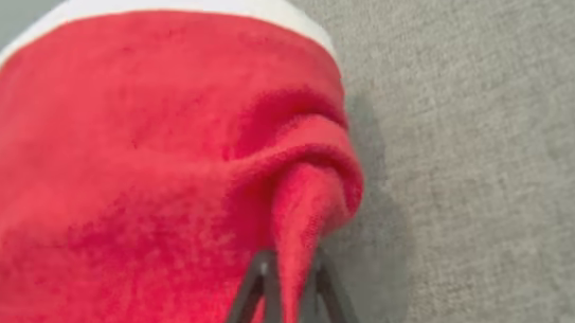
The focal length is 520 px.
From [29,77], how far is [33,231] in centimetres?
4.1

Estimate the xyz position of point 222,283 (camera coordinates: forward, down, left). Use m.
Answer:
(0.107, 0.025, 0.013)

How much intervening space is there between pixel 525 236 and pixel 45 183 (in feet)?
0.348

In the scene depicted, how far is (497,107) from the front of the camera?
13.6cm

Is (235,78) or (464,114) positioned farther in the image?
(464,114)

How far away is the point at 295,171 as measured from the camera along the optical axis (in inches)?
4.11

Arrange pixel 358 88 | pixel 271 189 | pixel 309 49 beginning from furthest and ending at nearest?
1. pixel 358 88
2. pixel 309 49
3. pixel 271 189

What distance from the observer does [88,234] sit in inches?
4.19

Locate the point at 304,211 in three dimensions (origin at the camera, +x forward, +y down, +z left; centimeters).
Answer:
(9.7, 0.9, -0.3)

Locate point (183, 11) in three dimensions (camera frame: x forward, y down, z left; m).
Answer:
(0.125, -0.035, 0.024)

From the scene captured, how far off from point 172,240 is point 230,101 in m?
0.032

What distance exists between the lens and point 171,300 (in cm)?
10.7

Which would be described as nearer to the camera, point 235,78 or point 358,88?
point 235,78

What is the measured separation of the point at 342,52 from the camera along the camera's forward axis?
18.0 cm

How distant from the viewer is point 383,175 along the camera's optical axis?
0.465 ft

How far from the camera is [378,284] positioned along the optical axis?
4.89 inches

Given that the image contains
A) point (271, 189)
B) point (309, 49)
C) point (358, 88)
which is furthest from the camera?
point (358, 88)

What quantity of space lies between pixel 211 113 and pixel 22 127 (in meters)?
0.046

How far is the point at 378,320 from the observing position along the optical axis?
0.119 meters

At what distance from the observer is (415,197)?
5.23 inches

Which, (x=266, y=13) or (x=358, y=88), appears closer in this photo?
(x=266, y=13)

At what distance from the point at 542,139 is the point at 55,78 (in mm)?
114

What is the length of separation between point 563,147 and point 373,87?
2.32 inches
